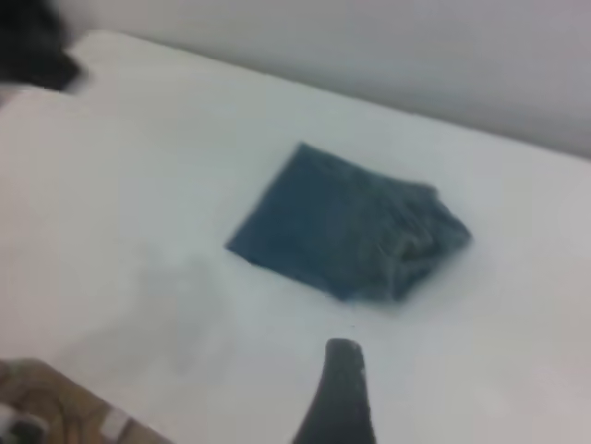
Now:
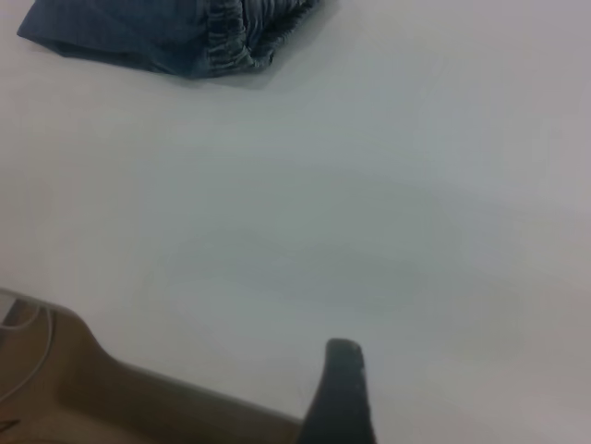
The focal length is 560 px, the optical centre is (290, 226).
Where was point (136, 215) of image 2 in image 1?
[291, 416]
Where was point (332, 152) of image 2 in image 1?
[452, 390]
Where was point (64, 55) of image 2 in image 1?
[253, 265]
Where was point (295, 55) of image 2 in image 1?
[430, 292]
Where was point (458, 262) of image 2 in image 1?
out of view
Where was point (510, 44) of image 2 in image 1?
out of view
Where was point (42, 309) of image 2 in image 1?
out of view
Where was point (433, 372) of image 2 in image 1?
out of view
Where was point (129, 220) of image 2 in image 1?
[286, 420]
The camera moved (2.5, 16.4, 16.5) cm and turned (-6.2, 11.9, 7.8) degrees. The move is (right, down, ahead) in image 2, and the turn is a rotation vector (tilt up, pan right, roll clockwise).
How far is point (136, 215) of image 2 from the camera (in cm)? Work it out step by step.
Match in image 1: (291, 416)
Lens distortion: small
Corrected for the turn = (291, 416) rotated by (6.2, -11.9, -7.8) degrees = (197, 359)
Disparity in y = 359 − 215 = 144 px
Pixels from centre = 359 − 226 = 133 px
Depth = (focal length × move down − pixels from centre × move ahead) / disparity = (560 × 16.4 − 133 × 16.5) / 144 = (9184 − 2194.5) / 144 = 6989.5 / 144 = 48.5 cm
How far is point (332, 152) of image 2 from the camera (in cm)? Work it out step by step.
Match in image 1: (452, 390)
Lens distortion: small
Corrected for the turn = (452, 390) rotated by (6.2, -11.9, -7.8) degrees = (345, 307)
Disparity in y = 307 − 152 = 155 px
Pixels from centre = 307 − 226 = 81 px
Depth = (focal length × move down − pixels from centre × move ahead) / disparity = (560 × 16.4 − 81 × 16.5) / 155 = (9184 − 1336.5) / 155 = 7847.5 / 155 = 50.6 cm
